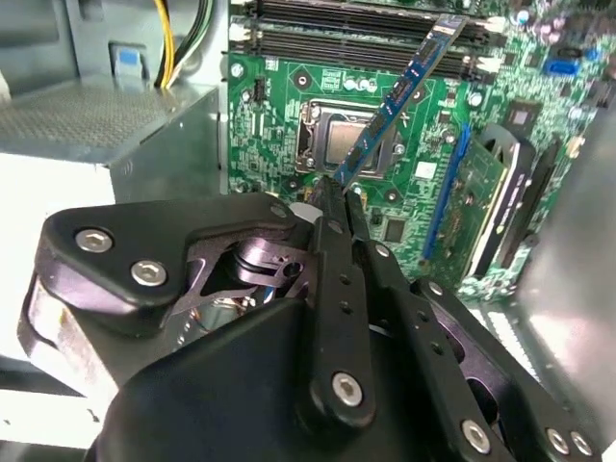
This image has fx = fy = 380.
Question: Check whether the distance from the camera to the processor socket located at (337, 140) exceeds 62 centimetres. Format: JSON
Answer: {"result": false}

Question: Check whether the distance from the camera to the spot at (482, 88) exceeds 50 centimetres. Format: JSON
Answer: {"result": false}

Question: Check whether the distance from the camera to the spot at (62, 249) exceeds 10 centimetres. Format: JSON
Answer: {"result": false}

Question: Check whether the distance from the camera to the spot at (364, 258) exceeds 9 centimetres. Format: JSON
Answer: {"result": true}

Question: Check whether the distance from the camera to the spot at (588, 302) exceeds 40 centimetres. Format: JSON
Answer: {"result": false}

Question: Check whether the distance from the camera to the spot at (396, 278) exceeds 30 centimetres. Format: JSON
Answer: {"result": false}

